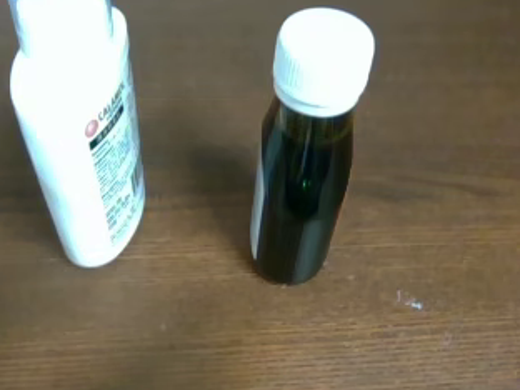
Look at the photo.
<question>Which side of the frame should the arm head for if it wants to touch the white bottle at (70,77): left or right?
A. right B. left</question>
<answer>B</answer>
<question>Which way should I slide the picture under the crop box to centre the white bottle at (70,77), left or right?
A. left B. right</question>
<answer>B</answer>
